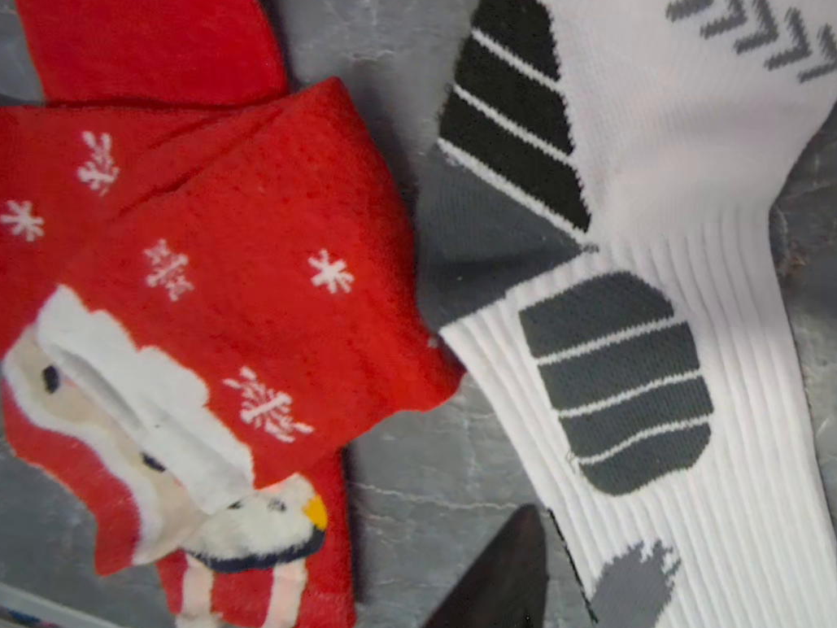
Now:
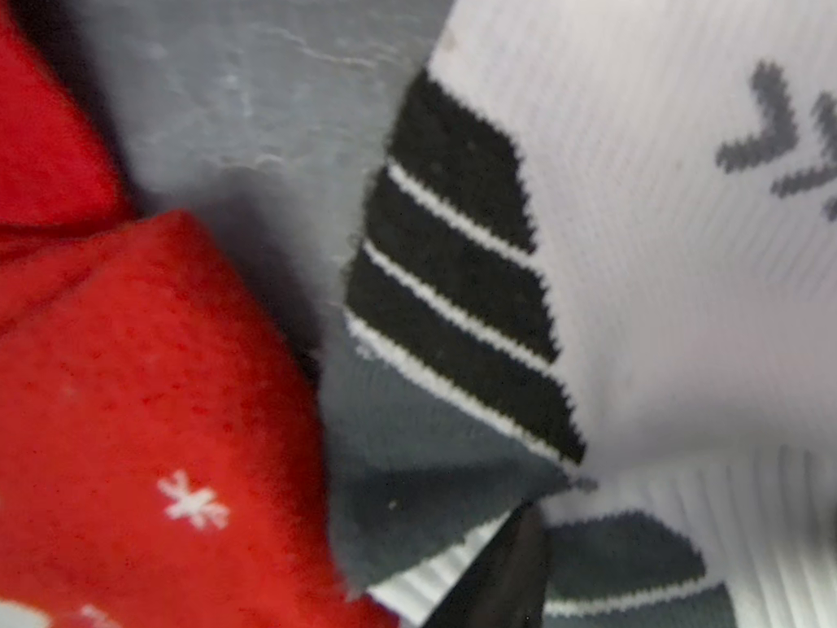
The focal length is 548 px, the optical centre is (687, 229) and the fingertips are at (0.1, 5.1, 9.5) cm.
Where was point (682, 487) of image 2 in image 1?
[654, 253]
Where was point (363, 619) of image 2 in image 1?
[438, 359]
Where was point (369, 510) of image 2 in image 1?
[444, 280]
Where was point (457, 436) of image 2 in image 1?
[506, 219]
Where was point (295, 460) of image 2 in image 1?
[399, 244]
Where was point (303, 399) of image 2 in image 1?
[404, 210]
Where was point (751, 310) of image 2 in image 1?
[692, 118]
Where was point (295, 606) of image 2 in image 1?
[393, 347]
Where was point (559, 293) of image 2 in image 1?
[574, 108]
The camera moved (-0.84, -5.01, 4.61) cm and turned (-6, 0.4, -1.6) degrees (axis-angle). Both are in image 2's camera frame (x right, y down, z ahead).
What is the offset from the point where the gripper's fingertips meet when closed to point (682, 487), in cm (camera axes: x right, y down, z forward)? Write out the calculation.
In image 1: (654, 253)
Lens distortion: small
Without the rotation = (654, 253) rotated by (6, -0.4, 1.6) degrees = (650, 195)
Parallax in y = 195 - 487 = -292 px
Pixels from centre = 195 - 229 = -34 px
Depth = (focal length * move down - pixels from centre * move ahead) / parallax = (548 * (-5.01) - (-34) * 4.61) / (-292) = (-2745.48 - (-156.74)) / (-292) = -2588.74 / (-292) = 8.9 cm
Right of the camera: about -0.1 cm
Down from the camera: about 3.9 cm
From the fingertips = (right, down, depth) - fingertips = (-0.1, 3.9, 8.9) - (0.1, 5.1, 9.5) = (-0.2, -1.2, -0.6) cm
Between the fingers? maybe
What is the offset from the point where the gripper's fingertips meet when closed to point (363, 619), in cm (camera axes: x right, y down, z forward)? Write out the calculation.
In image 1: (438, 359)
Lens distortion: small
Without the rotation = (438, 359) rotated by (6, -0.4, 1.6) degrees = (435, 293)
Parallax in y = 293 - 619 = -326 px
Pixels from centre = 293 - 229 = 64 px
Depth = (focal length * move down - pixels from centre * move ahead) / parallax = (548 * (-5.01) - 64 * 4.61) / (-326) = (-2745.48 - 295.04) / (-326) = -3040.52 / (-326) = 9.3 cm
Right of the camera: about -5.5 cm
Down from the camera: about 6.2 cm
From the fingertips = (right, down, depth) - fingertips = (-5.5, 6.2, 9.3) - (0.1, 5.1, 9.5) = (-5.6, 1.1, -0.2) cm
Between the fingers? no
